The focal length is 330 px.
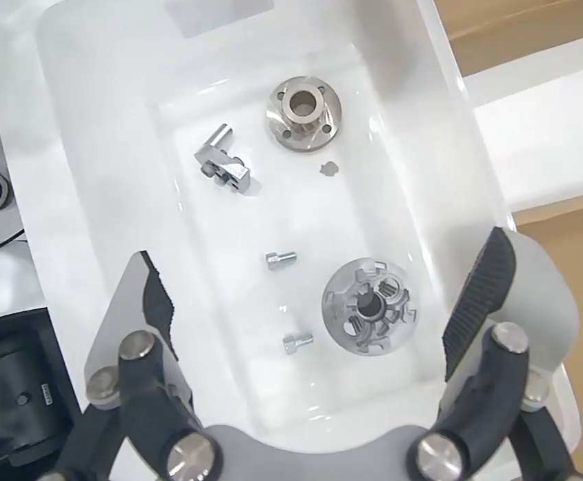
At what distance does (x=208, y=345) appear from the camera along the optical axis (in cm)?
26.3

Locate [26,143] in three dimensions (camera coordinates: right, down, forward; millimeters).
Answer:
(-209, -76, 273)

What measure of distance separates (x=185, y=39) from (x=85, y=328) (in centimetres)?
22.3

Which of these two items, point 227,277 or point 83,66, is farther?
point 227,277

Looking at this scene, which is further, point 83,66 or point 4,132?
point 4,132

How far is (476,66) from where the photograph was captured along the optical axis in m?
0.22

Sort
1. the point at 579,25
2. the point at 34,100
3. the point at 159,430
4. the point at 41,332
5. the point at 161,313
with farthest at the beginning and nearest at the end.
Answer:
the point at 41,332 > the point at 34,100 > the point at 579,25 > the point at 161,313 > the point at 159,430

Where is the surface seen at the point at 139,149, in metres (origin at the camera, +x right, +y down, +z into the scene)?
(-0.116, -0.067, 0.261)

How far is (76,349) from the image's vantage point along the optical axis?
27.2 centimetres

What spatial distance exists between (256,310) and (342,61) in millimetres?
202

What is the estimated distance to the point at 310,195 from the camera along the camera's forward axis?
0.25m

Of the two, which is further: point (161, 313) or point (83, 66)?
point (83, 66)

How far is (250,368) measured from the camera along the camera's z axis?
26.1 centimetres

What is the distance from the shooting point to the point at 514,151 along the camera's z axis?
0.771 feet

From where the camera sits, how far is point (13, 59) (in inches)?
10.78

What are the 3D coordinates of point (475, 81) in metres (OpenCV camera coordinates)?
(0.143, -0.123, 0.236)

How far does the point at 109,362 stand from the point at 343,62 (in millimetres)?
243

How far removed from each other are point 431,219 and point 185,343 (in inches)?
7.94

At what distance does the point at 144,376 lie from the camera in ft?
0.26

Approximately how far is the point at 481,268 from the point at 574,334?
0.03 metres

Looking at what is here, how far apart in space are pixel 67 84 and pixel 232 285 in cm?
16.5

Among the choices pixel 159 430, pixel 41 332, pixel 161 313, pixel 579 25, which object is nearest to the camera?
pixel 159 430

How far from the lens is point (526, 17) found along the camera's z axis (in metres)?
0.17
